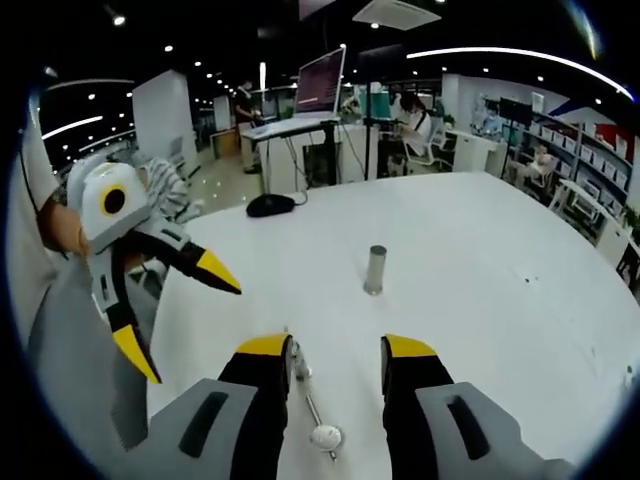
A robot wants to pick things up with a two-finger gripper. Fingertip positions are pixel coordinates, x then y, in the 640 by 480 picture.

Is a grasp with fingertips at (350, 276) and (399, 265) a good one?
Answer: Yes

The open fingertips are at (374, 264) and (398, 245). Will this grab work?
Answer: No

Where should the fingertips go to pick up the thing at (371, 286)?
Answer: [[359, 267], [392, 272]]

